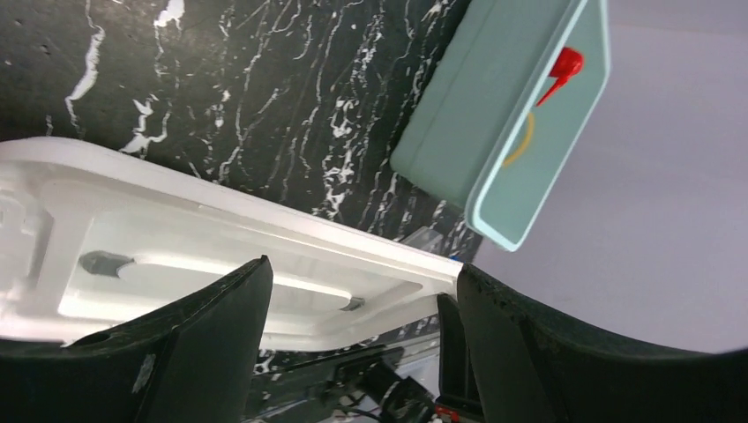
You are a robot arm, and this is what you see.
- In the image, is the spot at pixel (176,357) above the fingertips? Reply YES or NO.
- NO
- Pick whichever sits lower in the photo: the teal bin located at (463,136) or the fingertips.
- the fingertips
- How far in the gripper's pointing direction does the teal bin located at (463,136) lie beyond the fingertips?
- about 25.1 cm
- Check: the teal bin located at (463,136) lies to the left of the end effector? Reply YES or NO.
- NO
